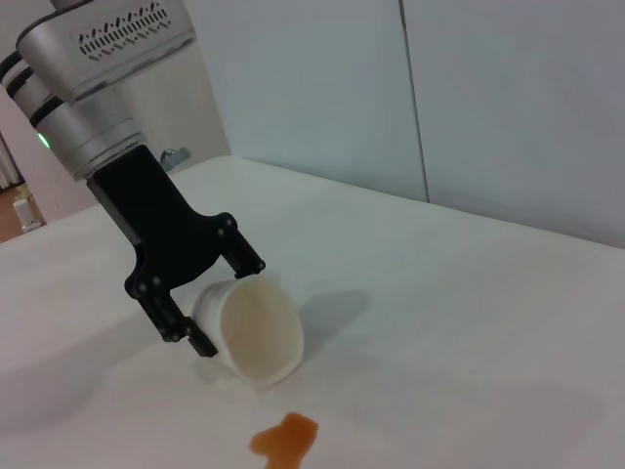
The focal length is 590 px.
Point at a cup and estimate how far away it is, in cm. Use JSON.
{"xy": [252, 333], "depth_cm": 42.6}
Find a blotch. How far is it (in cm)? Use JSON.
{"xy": [284, 436], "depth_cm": 37.6}
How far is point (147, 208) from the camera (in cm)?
37.1
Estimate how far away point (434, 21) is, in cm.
54.0
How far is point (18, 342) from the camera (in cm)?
55.8
